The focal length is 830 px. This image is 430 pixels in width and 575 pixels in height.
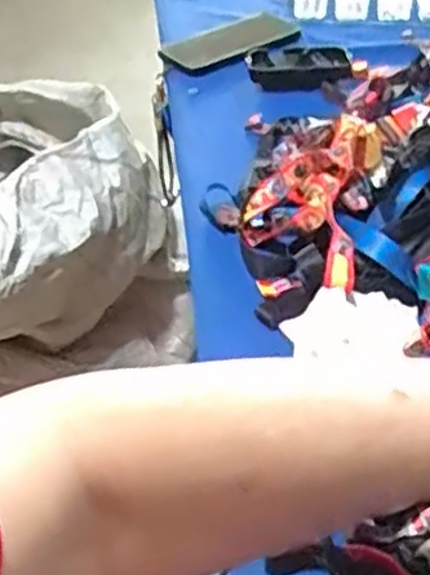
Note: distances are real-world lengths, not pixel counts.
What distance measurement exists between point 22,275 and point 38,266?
2.7cm

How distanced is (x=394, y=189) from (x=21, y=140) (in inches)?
43.74

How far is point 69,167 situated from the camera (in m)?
1.345

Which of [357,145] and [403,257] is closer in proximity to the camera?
[403,257]

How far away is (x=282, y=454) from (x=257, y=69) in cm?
65.6

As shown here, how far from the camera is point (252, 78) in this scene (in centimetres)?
90.2

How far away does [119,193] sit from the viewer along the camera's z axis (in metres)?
1.341

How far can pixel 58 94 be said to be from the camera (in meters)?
1.488

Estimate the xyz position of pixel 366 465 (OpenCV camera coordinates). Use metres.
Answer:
(0.059, 0.070, 0.323)

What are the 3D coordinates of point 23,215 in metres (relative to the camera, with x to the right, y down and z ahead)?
(-0.284, -0.108, 1.234)

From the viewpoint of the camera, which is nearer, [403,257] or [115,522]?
[115,522]

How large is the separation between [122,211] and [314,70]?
0.538 metres

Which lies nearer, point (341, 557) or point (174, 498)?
point (174, 498)

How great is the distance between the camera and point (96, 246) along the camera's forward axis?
1.272 m

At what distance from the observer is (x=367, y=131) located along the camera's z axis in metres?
0.703

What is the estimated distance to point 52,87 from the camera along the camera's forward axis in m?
1.484

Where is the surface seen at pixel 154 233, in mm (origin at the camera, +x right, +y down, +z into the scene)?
(-106, -95, 1441)

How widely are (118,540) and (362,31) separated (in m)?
0.823

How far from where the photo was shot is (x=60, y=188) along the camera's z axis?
4.247 feet

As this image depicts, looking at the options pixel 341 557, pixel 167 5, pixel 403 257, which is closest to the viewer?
pixel 341 557

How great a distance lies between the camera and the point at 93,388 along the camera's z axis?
0.330m

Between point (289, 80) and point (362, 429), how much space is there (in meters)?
0.645

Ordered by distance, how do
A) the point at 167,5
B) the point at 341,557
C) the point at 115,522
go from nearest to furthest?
the point at 115,522 → the point at 341,557 → the point at 167,5
